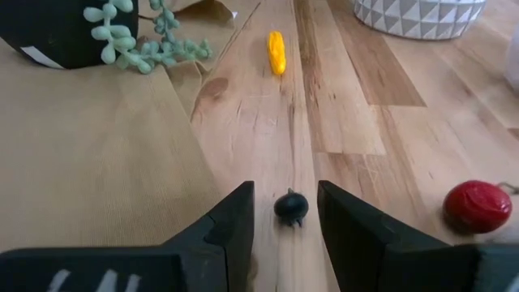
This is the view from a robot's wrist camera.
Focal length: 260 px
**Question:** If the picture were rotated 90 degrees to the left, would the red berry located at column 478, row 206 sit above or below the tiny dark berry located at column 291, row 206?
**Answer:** above

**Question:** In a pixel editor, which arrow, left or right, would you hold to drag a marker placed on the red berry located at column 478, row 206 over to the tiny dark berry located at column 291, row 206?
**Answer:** left

